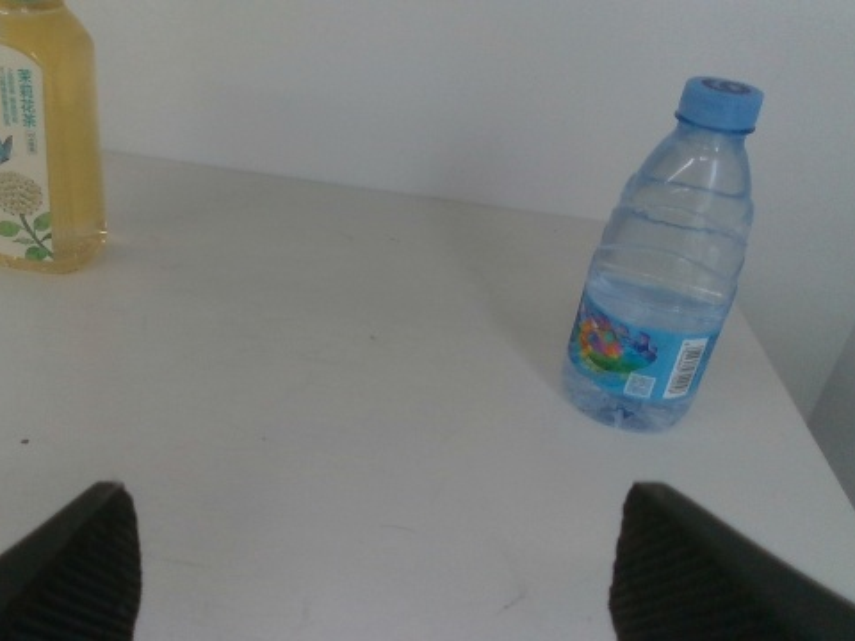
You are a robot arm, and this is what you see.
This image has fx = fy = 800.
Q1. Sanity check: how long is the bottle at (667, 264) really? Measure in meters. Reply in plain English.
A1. The actual length of the bottle at (667, 264) is close to 0.17 meters.

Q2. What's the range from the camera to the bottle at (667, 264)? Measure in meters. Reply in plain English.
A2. Along the camera's viewing axis, the bottle at (667, 264) is 0.36 meters out.

